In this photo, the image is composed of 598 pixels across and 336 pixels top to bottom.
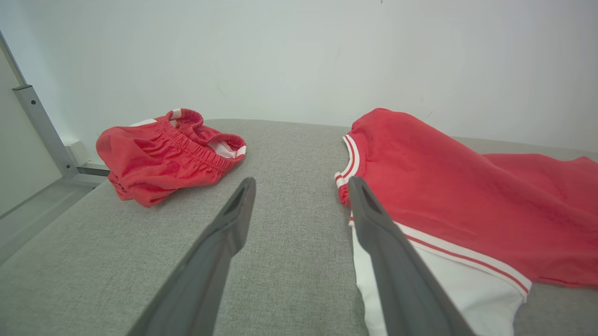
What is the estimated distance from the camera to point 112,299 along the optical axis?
0.180m

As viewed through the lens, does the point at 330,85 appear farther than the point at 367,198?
Yes

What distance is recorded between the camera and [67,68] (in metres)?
0.641

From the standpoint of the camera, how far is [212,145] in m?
0.345

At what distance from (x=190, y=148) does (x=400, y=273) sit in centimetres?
27.6

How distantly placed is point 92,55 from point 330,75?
69.4 cm

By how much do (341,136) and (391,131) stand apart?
10.8cm

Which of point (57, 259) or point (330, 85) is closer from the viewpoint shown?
point (57, 259)

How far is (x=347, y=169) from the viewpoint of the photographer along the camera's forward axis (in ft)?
1.026

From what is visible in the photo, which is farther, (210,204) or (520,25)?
(520,25)

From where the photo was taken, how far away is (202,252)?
0.070 metres

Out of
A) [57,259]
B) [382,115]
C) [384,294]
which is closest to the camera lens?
[384,294]

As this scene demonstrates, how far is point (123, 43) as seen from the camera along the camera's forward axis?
1.949 ft

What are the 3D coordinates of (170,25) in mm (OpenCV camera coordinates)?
(-337, -400, 562)

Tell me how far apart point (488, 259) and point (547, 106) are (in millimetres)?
673

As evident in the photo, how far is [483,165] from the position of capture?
273 millimetres

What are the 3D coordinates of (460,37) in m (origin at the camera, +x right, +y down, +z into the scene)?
(0.382, -0.340, 0.514)

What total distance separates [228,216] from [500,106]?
782 mm

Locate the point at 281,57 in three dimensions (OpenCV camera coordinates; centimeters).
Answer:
(-4.9, -31.9, 57.9)

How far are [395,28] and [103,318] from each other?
27.59 inches

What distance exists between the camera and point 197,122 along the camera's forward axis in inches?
13.12

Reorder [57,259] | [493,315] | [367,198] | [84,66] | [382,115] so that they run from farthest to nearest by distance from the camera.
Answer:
[84,66]
[382,115]
[57,259]
[493,315]
[367,198]

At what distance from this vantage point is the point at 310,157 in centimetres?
34.7
